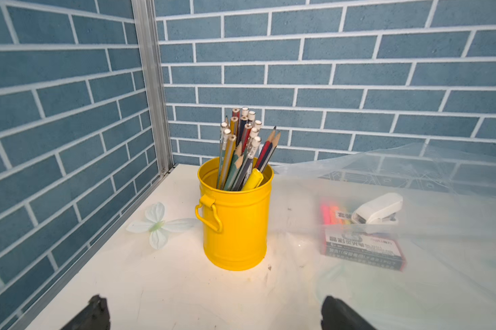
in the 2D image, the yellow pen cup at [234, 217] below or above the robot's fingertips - above
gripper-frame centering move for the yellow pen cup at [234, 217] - 0.021 m right, 0.066 m down
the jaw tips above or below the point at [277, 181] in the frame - below
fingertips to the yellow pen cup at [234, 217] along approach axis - 0.140 m
